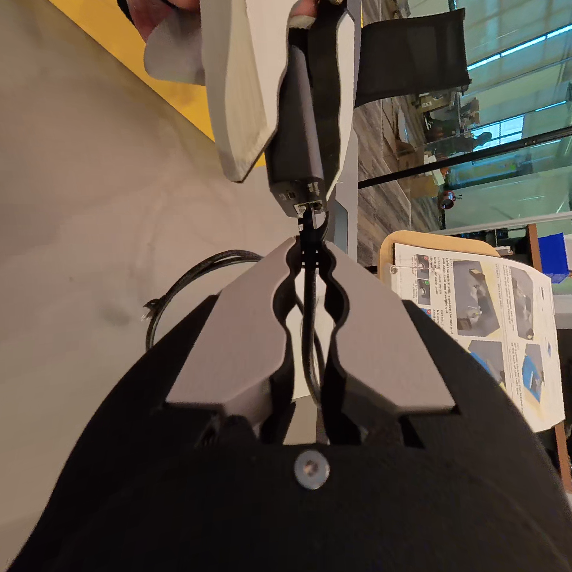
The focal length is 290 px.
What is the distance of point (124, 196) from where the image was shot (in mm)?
300

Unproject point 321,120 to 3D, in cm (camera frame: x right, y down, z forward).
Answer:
(1.9, -8.8, 14.7)

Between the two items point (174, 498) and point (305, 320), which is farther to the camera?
point (305, 320)

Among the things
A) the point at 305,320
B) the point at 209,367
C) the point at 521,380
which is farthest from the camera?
the point at 521,380

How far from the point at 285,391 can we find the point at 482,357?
0.49m

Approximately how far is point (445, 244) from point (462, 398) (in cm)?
47.9

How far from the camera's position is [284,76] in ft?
0.34

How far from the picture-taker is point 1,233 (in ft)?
0.76

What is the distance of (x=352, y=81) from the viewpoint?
14.9 cm

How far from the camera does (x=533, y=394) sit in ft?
1.50

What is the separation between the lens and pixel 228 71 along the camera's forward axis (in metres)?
0.09

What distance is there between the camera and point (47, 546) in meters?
0.05

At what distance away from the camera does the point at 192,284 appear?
1.173 ft

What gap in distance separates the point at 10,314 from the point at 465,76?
1.38 m

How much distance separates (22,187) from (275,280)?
254 millimetres

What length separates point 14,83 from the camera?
0.24 meters

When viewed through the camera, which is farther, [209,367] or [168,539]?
[209,367]

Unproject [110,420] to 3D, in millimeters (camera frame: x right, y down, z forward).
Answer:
(-36, 27, 65)

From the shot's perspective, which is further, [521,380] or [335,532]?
[521,380]

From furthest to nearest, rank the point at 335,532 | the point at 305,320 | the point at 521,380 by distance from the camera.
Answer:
the point at 521,380, the point at 305,320, the point at 335,532

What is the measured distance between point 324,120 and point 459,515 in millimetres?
160

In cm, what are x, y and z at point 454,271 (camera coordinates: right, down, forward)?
(28.5, -2.7, 46.2)

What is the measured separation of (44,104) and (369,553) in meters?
0.35
